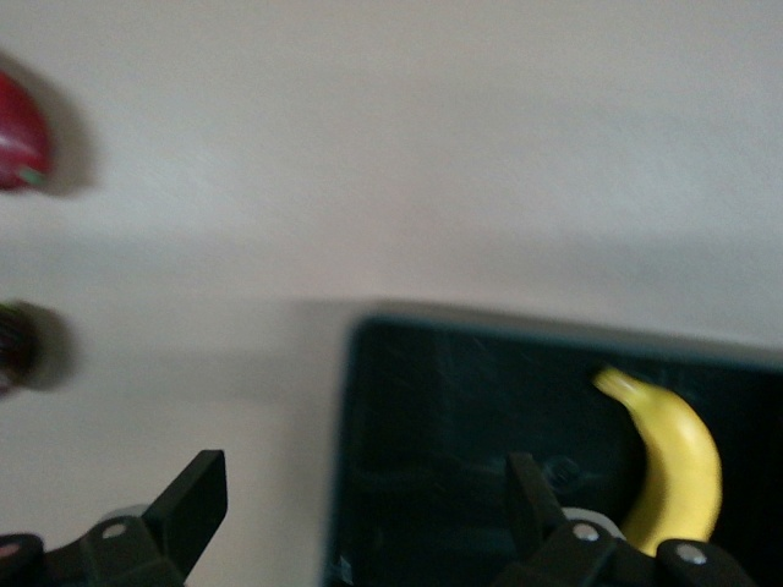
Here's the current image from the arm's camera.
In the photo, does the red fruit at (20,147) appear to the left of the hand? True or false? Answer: true
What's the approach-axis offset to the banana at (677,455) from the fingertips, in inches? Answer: 5.4 in
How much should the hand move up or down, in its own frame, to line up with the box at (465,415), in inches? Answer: down 1.4 in
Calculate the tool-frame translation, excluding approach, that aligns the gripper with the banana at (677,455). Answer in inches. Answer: right 7.6 in / down 2.1 in
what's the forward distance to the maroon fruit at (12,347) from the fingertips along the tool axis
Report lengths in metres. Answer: 0.130 m
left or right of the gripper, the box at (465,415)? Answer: right
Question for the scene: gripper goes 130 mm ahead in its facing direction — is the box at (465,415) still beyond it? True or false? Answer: true
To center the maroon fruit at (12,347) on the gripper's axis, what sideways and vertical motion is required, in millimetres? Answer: left 228 mm / up 20 mm
